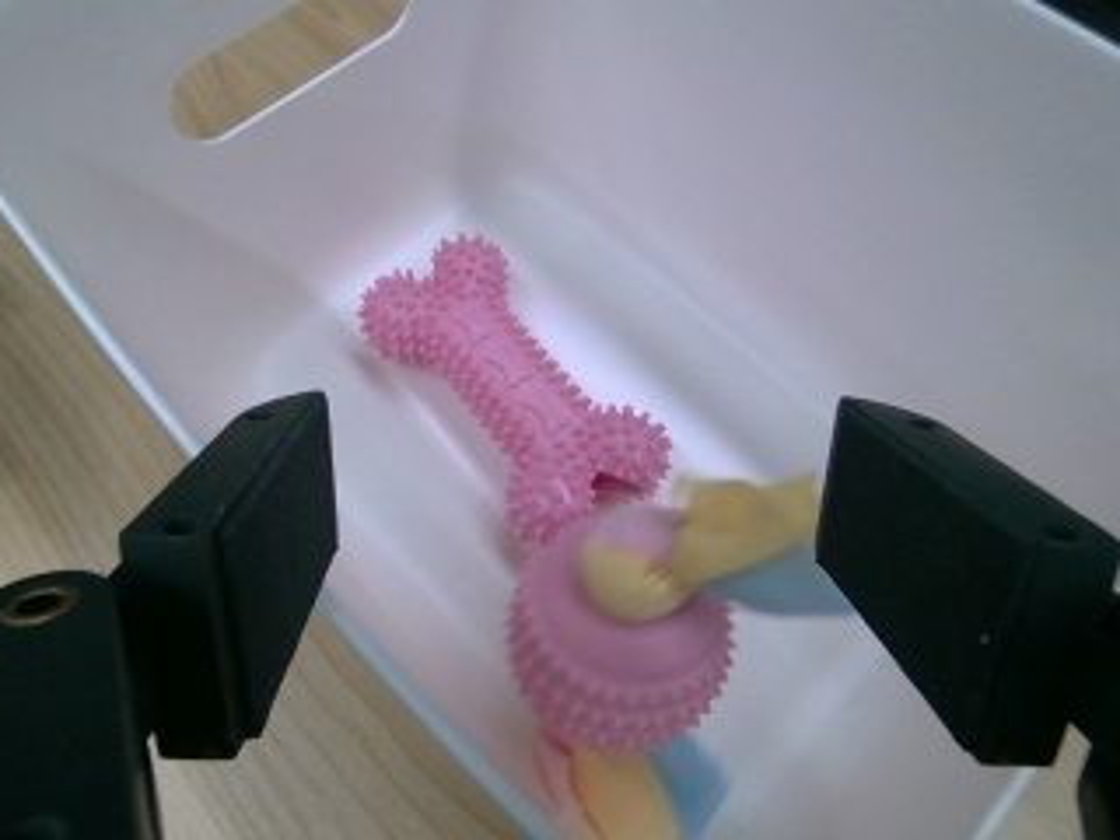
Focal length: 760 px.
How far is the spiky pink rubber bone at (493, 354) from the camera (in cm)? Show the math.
Physical size ~ 9.5 cm
Edge pixels: (433, 275), (600, 495)
Apparent size = sqrt((600 - 433)**2 + (495 - 275)**2) = 276 px
Depth = focal length * physical size / apparent size = 760 * 9.5 / 276 = 26.2 cm
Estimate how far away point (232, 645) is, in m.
0.074
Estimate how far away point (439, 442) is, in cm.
27.1
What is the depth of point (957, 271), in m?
0.209
